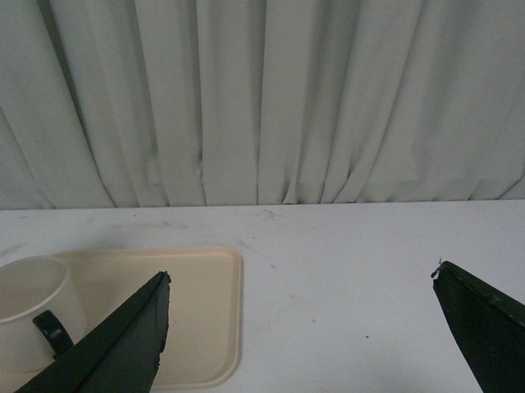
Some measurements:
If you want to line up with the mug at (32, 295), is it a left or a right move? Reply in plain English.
Pretty sure it's left.
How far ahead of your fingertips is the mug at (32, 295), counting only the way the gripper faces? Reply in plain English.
Looks like 20.3 cm.
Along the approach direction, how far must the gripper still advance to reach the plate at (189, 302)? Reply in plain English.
It's 22.9 cm.
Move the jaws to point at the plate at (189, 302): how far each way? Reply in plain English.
Approximately 10.6 cm to the left and 26.3 cm down.
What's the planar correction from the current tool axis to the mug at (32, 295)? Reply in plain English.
The in-plane displacement from the gripper axis to the mug at (32, 295) amounts to 28.7 cm to the left and 22.6 cm down.
